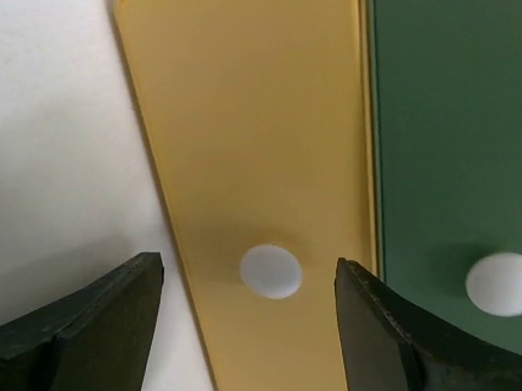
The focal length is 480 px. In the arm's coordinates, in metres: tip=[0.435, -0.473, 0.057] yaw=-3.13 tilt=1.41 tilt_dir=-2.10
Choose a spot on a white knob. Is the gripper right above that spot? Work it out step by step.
White knob: at (506, 282)
Spot straight below the gripper: (138, 266)
Gap right in the picture ≈ 0.008 m
Gap up in the picture ≈ -0.004 m
Picture right, in the arm's axes = (cos(yaw), sin(yaw)) = (cos(-3.13), sin(-3.13)) = (-1.000, -0.012)
Picture up, in the arm's axes = (-sin(yaw), cos(yaw)) = (0.012, -1.000)
Move = gap right × picture right + gap up × picture up = 0.008 × (-1.000, -0.012) + (-0.004) × (0.012, -1.000) = (-0.008, 0.004) m
New position = tip + move = (0.435, -0.473) + (-0.008, 0.004) = (0.427, -0.469) m
Distance to move = √((-0.008)² + 0.004²) = 0.009 m
Lined up (within 0.02 m)? 0.009 < 0.02, so yes
